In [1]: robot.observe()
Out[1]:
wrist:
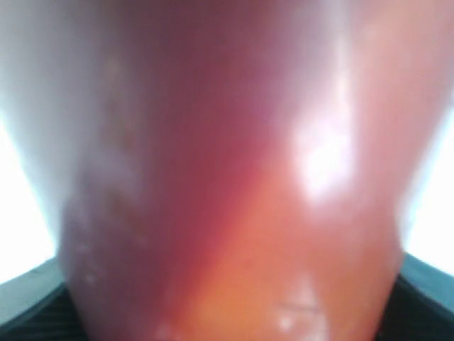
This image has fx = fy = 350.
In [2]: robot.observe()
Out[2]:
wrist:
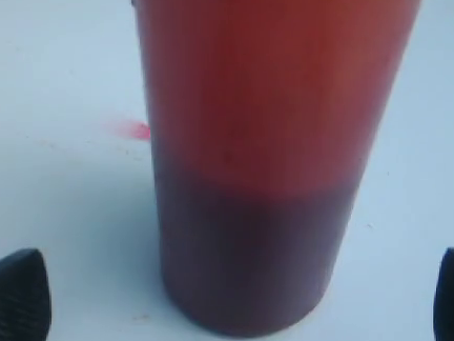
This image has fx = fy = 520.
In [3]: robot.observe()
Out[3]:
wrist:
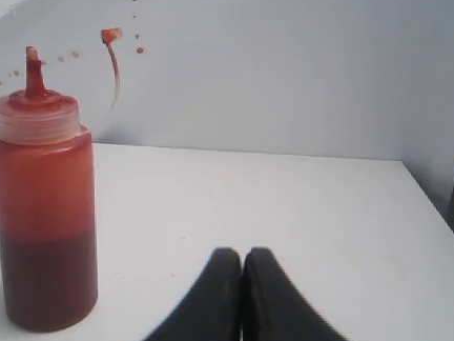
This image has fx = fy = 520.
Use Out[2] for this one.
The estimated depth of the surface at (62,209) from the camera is 0.24 meters.
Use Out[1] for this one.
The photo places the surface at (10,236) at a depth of 0.38 meters.
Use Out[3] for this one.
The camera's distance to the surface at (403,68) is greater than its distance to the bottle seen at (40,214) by 0.31 meters.
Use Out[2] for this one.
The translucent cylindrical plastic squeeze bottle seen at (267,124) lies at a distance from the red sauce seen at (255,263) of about 0.06 meters.
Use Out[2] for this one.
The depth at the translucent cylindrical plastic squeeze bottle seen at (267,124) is 0.13 meters.
